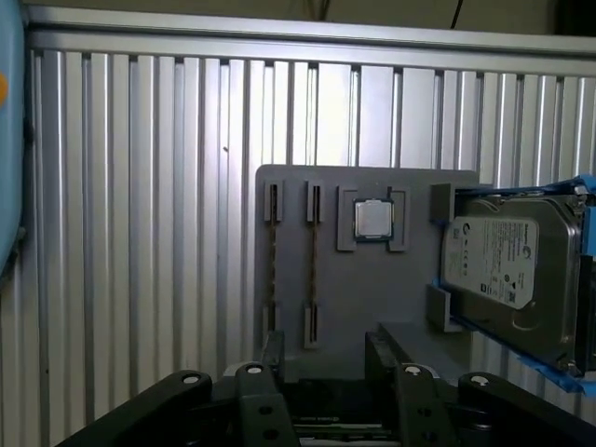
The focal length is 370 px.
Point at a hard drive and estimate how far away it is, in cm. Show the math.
Pixel: (516, 265)
Opposite edges: (517, 190), (519, 351)
Apparent size = √((519 - 517)² + (351 - 190)²) = 161 px
Physical size ≈ 10.5 cm
Depth = focal length · physical size / apparent size = 370 · 10.5 / 161 = 24.1 cm
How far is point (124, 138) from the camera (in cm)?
32.4
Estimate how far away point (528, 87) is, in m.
0.345
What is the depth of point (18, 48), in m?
0.281
